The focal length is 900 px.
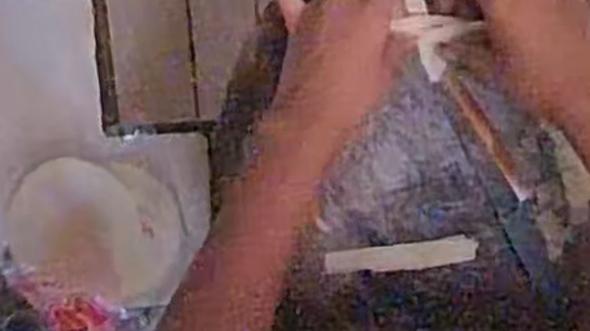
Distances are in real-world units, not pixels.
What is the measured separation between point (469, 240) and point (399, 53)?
13.3cm

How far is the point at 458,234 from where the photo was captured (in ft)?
1.950

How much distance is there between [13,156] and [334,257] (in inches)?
10.01

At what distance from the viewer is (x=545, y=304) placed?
1.894ft

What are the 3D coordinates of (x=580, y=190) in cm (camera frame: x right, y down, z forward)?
(18.6, 1.6, 57.6)

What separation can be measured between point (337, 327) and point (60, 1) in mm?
303

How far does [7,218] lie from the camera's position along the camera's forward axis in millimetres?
671

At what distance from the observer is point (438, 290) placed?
592 millimetres

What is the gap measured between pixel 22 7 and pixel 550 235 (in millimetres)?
408

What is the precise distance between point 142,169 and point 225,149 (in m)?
0.083

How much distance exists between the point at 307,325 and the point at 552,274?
0.165m

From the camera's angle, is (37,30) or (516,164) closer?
(516,164)

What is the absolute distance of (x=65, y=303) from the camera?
62.8cm

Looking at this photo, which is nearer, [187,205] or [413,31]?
[413,31]

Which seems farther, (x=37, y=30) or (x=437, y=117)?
(x=37, y=30)

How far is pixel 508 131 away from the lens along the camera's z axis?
0.585 m

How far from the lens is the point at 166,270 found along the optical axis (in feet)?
2.144

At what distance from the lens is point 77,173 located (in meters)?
0.675

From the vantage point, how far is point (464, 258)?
1.940 ft

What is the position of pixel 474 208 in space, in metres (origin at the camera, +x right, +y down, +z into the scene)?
(0.120, 0.029, 0.593)

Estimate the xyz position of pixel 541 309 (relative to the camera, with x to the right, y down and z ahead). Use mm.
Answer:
(160, 94, 577)
